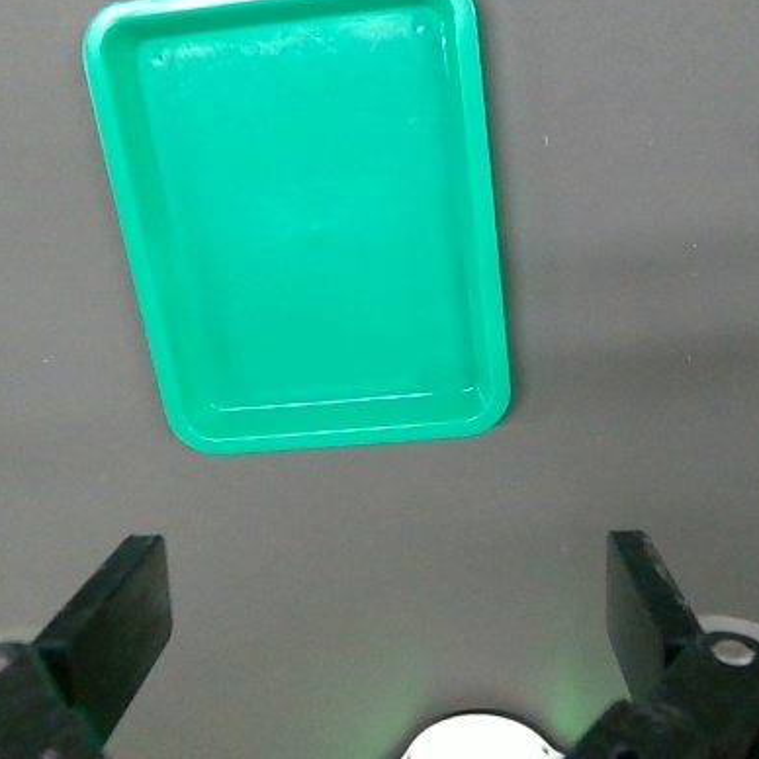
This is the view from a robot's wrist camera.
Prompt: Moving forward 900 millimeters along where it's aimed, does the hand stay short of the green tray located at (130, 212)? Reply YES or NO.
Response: NO.

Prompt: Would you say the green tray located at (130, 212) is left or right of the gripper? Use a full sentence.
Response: In the photo, the green tray located at (130, 212) is found to the left of the gripper.

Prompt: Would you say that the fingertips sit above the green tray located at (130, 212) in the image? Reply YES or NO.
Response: NO.

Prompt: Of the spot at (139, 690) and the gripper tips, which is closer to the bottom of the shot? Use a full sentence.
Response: The spot at (139, 690) is nearer the bottom of the shot than the gripper tips.

